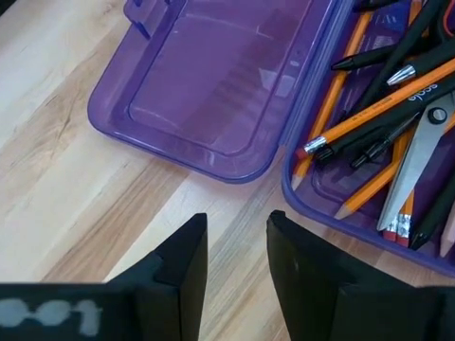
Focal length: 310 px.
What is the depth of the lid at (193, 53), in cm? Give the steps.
Physical size ≈ 13.9 cm
Edge pixels: (129, 29), (297, 94)
Apparent size = √((297 - 129)² + (94 - 29)²) = 180 px
Depth = focal length × physical size / apparent size = 310 × 13.9 / 180 = 23.9 cm
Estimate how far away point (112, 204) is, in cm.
21.8
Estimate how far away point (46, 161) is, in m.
0.230
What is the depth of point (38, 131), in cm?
23.7
